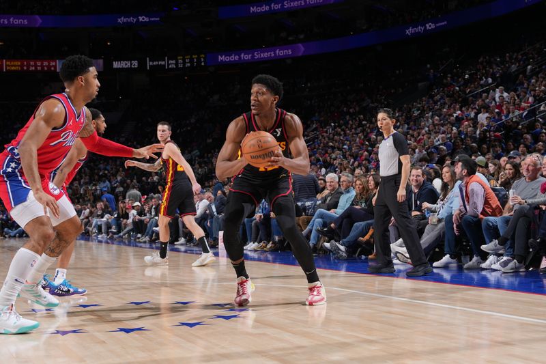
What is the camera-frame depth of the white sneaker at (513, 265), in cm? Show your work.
Edges: (502, 269), (524, 266)
Actual span across the view ≈ 26.0 cm
Span in the image = √((524 − 502)² + (269 − 266)²) = 22 px
Focal length ≈ 570 px
Distance = focal length × actual span ÷ span in the image = 570 × 26.0 ÷ 22 = 673.6 cm
